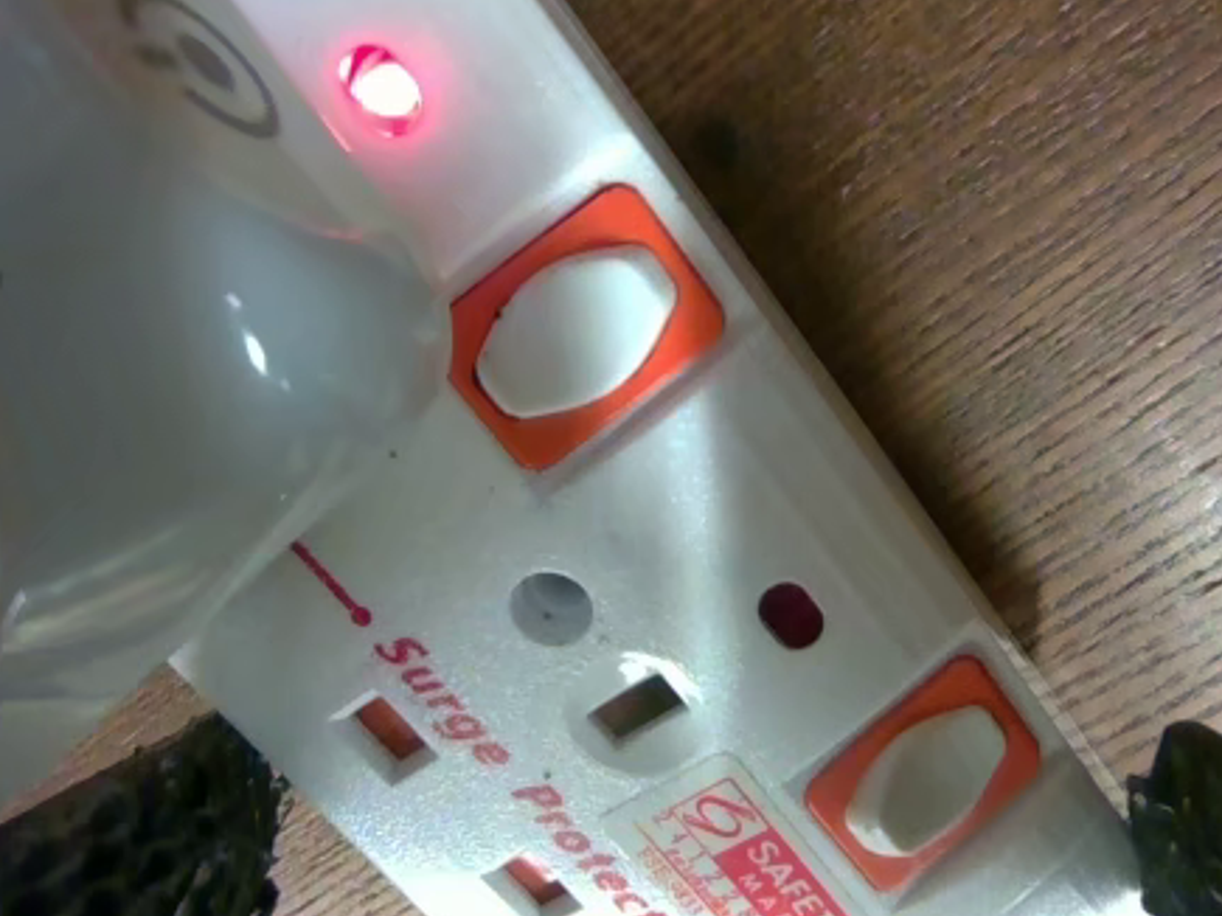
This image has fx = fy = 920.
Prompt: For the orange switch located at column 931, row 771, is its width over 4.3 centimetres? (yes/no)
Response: no

